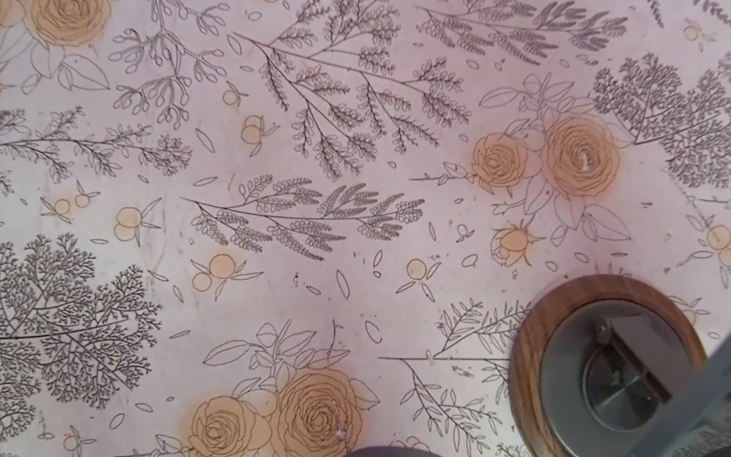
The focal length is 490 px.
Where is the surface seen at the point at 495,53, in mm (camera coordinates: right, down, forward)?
(67, -83, 248)

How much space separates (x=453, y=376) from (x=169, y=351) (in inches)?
5.03

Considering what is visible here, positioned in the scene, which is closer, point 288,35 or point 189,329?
point 189,329

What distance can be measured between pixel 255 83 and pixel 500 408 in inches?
7.29

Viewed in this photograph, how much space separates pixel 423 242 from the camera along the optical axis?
0.233 meters

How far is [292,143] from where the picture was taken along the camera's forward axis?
242 millimetres

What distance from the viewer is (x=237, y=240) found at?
23.4cm

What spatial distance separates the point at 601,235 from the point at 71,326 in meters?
0.247

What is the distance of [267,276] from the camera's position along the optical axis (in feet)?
0.759

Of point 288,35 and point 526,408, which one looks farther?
point 288,35

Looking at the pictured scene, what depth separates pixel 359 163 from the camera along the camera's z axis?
24.0cm

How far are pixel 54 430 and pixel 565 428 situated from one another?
0.220 m

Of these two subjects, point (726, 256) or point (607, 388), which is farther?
point (726, 256)

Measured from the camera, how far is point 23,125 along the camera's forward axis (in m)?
0.245

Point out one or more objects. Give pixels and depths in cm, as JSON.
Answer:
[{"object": "wood-rimmed stand", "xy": [528, 383], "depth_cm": 21.4}]

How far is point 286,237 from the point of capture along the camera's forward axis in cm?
23.4

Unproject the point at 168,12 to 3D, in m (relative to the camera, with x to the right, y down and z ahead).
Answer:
(-0.096, -0.099, 0.254)

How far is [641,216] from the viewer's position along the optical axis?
23.3 cm
